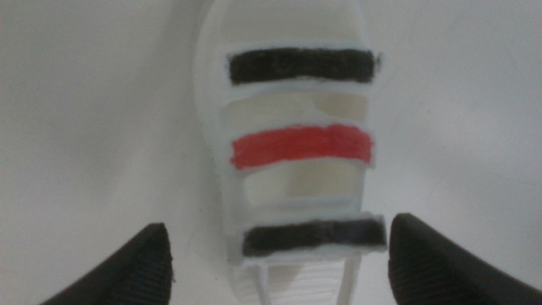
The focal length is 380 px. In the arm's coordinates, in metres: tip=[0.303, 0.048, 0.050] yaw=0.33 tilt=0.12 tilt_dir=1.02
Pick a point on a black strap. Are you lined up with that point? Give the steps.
Black strap: at (301, 65)
Where the gripper would land: (287, 246)
Error right in the image ≈ 0.006 m
Error up in the image ≈ 0.054 m
Image right, in the arm's axes = (cos(yaw), sin(yaw)) = (cos(0.33), sin(0.33)) = (0.946, 0.324)
Image up, in the arm's axes = (-sin(yaw), cos(yaw)) = (-0.324, 0.946)
Move = error right × image right + error up × image up = 0.006 × (0.946, 0.324) + 0.054 × (-0.324, 0.946) = (-0.012, 0.053) m
New position = tip + move = (0.303, 0.048) + (-0.012, 0.053) = (0.291, 0.101) m
Length of the move = √((-0.012)² + 0.053²) = 0.054 m
Lined up (within 0.02 m)? 0.054 ≥ 0.02, so no
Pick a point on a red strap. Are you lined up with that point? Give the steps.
Red strap: at (301, 146)
Where the gripper would land: (287, 246)
Error right in the image ≈ 0.004 m
Error up in the image ≈ 0.033 m
Image right, in the arm's axes = (cos(yaw), sin(yaw)) = (cos(0.33), sin(0.33)) = (0.946, 0.324)
Image up, in the arm's axes = (-sin(yaw), cos(yaw)) = (-0.324, 0.946)
Move = error right × image right + error up × image up = 0.004 × (0.946, 0.324) + 0.033 × (-0.324, 0.946) = (-0.007, 0.033) m
New position = tip + move = (0.303, 0.048) + (-0.007, 0.033) = (0.296, 0.081) m
Length of the move = √((-0.007)² + 0.033²) = 0.034 m
Lined up (within 0.02 m)? 0.034 ≥ 0.02, so no
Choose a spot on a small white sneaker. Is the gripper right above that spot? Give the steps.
Small white sneaker: at (292, 127)
Where the gripper would land: (287, 246)
Error right in the image ≈ 0.002 m
Error up in the image ≈ 0.039 m
Image right, in the arm's axes = (cos(yaw), sin(yaw)) = (cos(0.33), sin(0.33)) = (0.946, 0.324)
Image up, in the arm's axes = (-sin(yaw), cos(yaw)) = (-0.324, 0.946)
Move = error right × image right + error up × image up = 0.002 × (0.946, 0.324) + 0.039 × (-0.324, 0.946) = (-0.011, 0.038) m
New position = tip + move = (0.303, 0.048) + (-0.011, 0.038) = (0.292, 0.086) m
Length of the move = √((-0.011)² + 0.038²) = 0.040 m
Lined up (within 0.02 m)? 0.040 ≥ 0.02, so no
